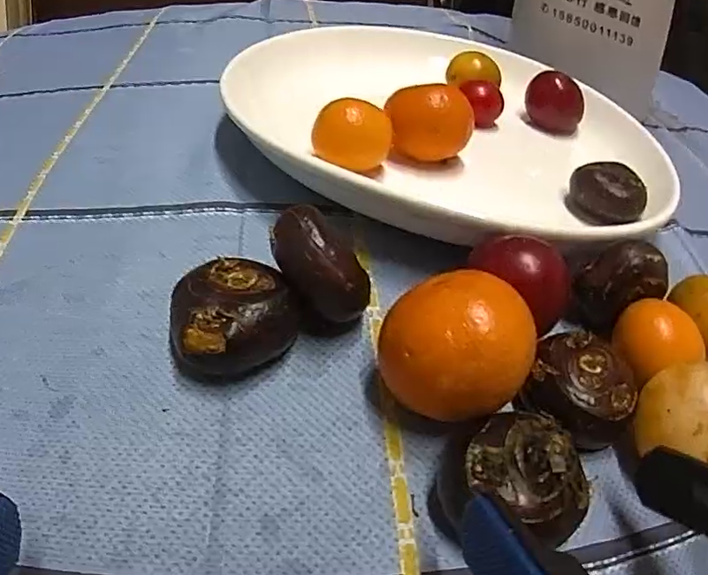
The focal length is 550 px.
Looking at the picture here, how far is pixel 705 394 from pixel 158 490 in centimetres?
16.7

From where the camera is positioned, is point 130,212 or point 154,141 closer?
point 130,212

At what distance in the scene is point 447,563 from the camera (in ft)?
0.433

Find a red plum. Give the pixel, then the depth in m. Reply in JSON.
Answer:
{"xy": [521, 270], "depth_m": 0.176}

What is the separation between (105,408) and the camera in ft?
0.501

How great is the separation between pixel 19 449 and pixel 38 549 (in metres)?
0.035

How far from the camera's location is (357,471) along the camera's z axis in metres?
0.151

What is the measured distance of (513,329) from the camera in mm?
146

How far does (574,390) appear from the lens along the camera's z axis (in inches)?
6.22

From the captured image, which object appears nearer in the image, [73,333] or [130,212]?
[73,333]

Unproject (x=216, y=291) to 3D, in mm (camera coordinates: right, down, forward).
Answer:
(-42, 1, 164)

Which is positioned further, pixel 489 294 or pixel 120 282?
pixel 120 282

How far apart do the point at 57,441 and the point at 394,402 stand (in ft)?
0.347

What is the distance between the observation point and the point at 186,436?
150 millimetres

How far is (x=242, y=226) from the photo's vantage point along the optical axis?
22.8 centimetres

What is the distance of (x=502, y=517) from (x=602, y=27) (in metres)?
0.397

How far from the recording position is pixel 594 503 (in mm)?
151

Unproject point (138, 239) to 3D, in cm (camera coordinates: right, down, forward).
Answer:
(-9.0, -2.2, 21.5)

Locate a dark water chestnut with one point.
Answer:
(527, 466)
